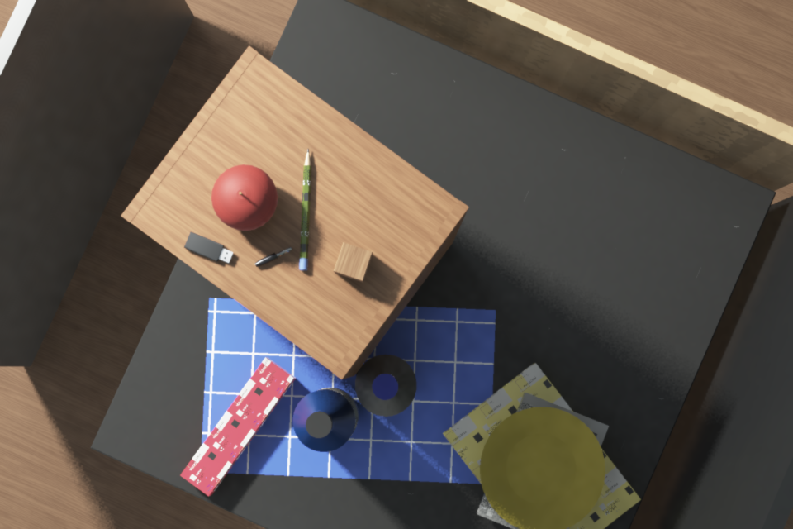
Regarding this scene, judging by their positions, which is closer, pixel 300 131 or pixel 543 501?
pixel 300 131

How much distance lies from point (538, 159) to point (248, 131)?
1.896 feet

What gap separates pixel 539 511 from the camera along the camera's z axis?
6.265 ft

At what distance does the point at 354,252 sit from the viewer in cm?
149.7

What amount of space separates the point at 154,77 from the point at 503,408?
1059 millimetres

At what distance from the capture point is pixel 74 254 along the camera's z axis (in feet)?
8.717

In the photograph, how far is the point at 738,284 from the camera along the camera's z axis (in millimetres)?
2116

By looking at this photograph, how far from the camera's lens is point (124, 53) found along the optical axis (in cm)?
239.3

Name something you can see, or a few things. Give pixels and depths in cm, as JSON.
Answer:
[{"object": "bottle", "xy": [325, 419], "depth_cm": 167.3}, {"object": "plug", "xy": [272, 257], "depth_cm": 152.2}]

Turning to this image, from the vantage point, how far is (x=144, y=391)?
197.6 cm

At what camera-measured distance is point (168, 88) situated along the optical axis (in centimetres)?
274.0

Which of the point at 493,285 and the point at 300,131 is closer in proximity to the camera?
the point at 300,131

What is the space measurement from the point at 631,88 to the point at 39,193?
95.5 cm

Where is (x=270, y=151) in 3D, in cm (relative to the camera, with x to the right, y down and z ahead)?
(-13.3, -11.9, 153.6)

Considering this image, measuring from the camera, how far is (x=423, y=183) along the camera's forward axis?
1.534 m

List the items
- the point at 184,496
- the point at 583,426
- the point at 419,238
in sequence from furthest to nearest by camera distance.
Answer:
the point at 184,496 > the point at 583,426 > the point at 419,238

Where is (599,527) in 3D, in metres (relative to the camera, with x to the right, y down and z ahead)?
(0.269, 0.349, 1.938)

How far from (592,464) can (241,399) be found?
0.470 m
